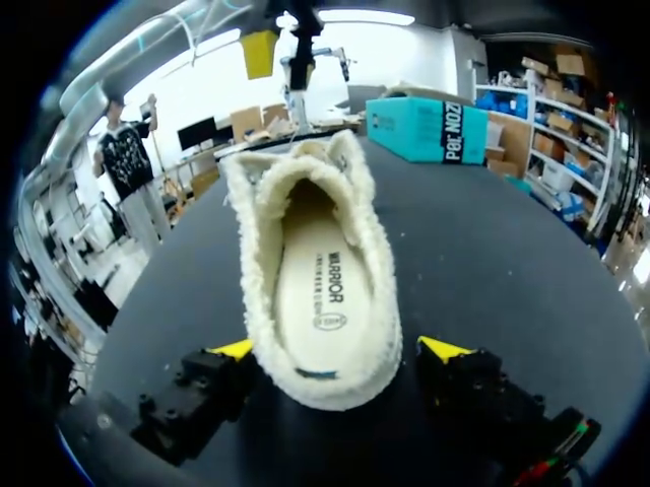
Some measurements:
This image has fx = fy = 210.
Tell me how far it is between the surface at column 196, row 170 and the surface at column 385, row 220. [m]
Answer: 3.79
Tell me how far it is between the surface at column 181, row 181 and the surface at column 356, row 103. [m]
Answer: 3.12
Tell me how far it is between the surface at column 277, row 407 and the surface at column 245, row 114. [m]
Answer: 2.04
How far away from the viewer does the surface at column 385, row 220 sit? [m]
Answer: 0.23
